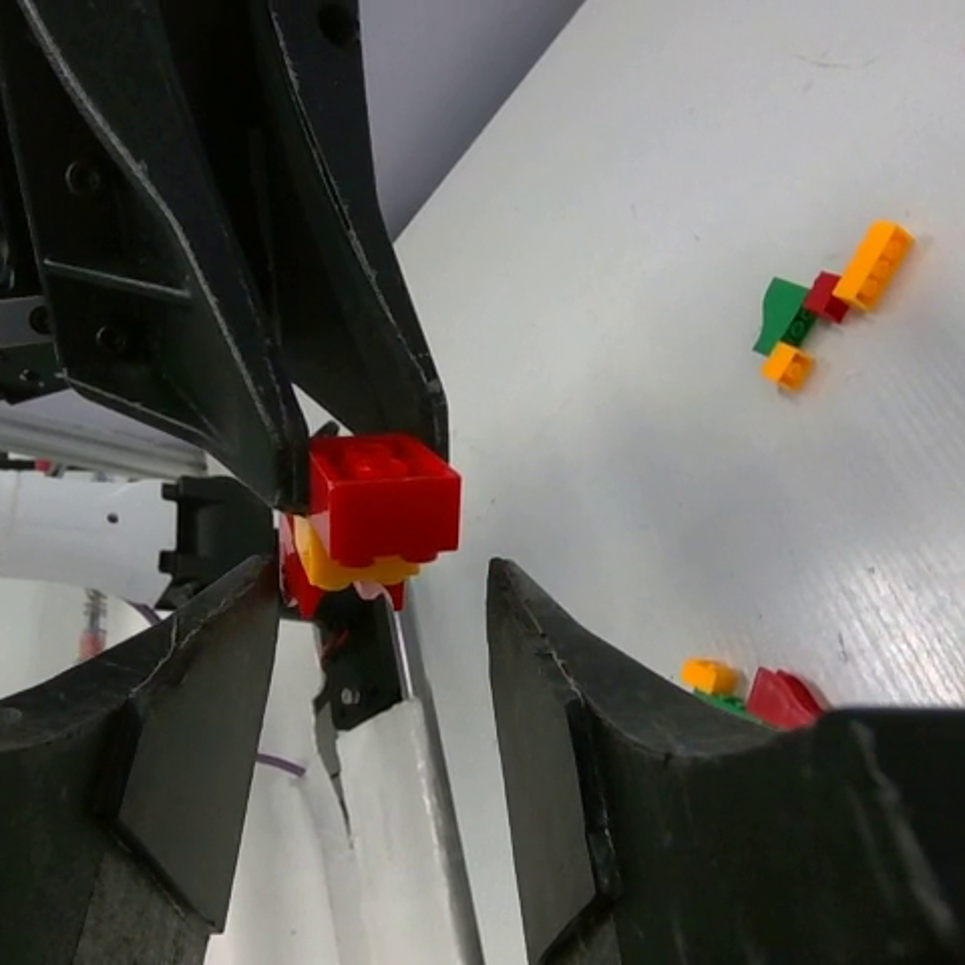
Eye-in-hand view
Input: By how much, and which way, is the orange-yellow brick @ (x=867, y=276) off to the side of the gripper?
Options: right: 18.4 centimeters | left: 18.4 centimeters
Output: right: 18.4 centimeters
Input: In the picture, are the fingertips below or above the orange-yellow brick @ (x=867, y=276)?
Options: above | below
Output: below
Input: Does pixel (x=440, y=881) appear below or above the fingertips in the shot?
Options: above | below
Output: below
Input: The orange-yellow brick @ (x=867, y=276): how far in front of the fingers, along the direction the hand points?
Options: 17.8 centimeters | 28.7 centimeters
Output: 17.8 centimeters
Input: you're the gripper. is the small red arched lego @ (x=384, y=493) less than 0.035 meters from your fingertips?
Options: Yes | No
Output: No
